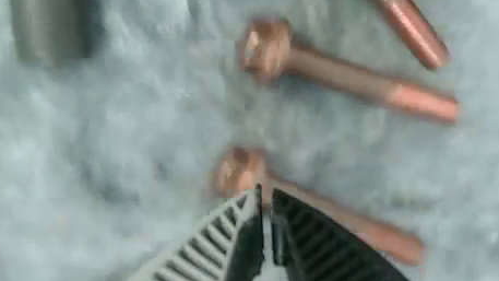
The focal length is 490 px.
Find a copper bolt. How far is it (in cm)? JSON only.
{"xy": [242, 170], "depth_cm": 14.3}
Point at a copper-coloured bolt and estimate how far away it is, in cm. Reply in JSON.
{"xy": [269, 53], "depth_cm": 13.9}
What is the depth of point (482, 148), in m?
0.165
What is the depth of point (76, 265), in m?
0.137
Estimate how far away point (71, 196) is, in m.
0.136
